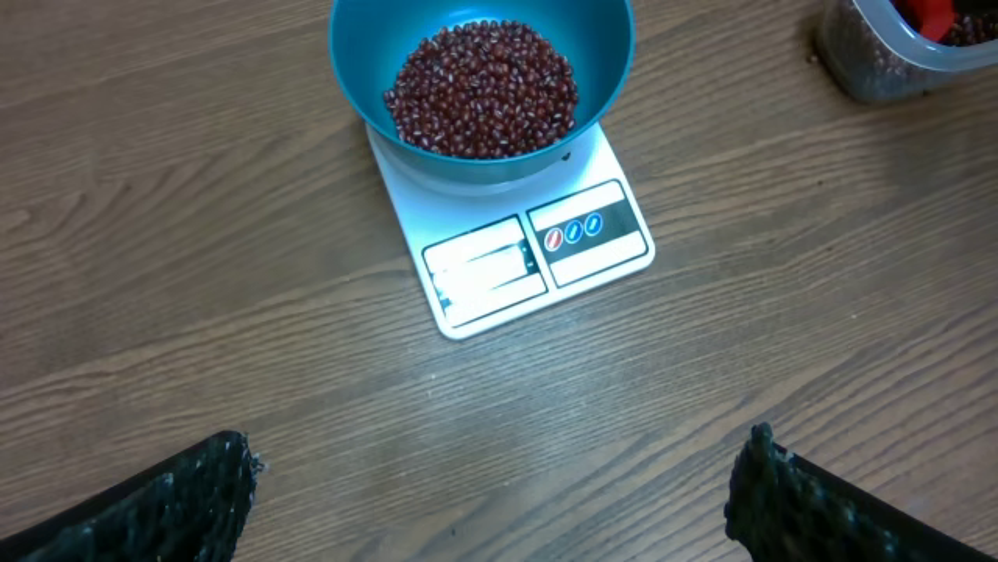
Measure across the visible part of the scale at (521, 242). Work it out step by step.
True span ~ 15.1 cm
Edge pixels: (404, 237), (615, 159)
Apparent span = sqrt((615 - 404)**2 + (237 - 159)**2) = 225 px
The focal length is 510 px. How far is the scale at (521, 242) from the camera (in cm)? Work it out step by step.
Distance = focal length * true span / apparent span = 510 * 15.1 / 225 = 34.2 cm
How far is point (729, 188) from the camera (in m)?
0.365
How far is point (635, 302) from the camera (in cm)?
34.1
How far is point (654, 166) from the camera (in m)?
0.368
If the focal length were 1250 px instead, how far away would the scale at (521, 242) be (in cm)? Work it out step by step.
Distance = focal length * true span / apparent span = 1250 * 15.1 / 225 = 83.9 cm
